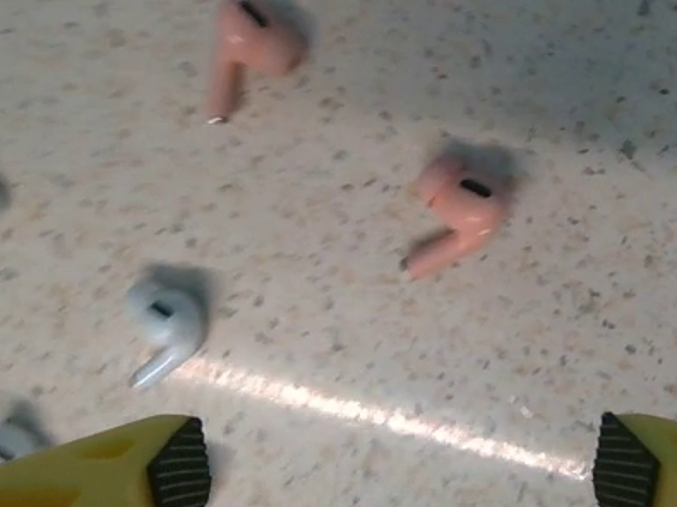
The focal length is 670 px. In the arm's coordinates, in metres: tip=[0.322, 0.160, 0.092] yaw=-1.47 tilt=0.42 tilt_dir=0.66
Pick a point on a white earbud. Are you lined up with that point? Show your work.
White earbud: pixel (168, 310)
Going straight down, the gripper lands at: (467, 306)
Gap right in the picture ≈ -0.075 m
Gap up in the picture ≈ -0.003 m
Picture right, in the arm's axes = (cos(yaw), sin(yaw)) = (cos(-1.47), sin(-1.47)) = (0.101, -0.995)
Picture up, in the arm's axes = (-sin(yaw), cos(yaw)) = (0.995, 0.101)
Move = gap right × picture right + gap up × picture up = -0.075 × (0.101, -0.995) + (-0.003) × (0.995, 0.101) = (-0.011, 0.074) m
Goal = tip + move = (0.322, 0.160) + (-0.011, 0.074) = (0.311, 0.234) m
Length of the move = √((-0.011)² + 0.074²) = 0.075 m
Lined up (within 0.02 m)? 0.075 ≥ 0.02, so no
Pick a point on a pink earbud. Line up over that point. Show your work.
Pink earbud: pixel (256, 38)
Going straight down, the gripper lands at: (467, 306)
Gap right in the picture ≈ -0.046 m
Gap up in the picture ≈ 0.064 m
Picture right, in the arm's axes = (cos(yaw), sin(yaw)) = (cos(-1.47), sin(-1.47)) = (0.101, -0.995)
Picture up, in the arm's axes = (-sin(yaw), cos(yaw)) = (0.995, 0.101)
Move = gap right × picture right + gap up × picture up = -0.046 × (0.101, -0.995) + 0.064 × (0.995, 0.101) = (0.059, 0.052) m
Goal = tip + move = (0.322, 0.160) + (0.059, 0.052) = (0.381, 0.212) m
Length of the move = √(0.059² + 0.052²) = 0.079 m
Lined up before moving (within 0.02 m)? 0.079 ≥ 0.02, so no
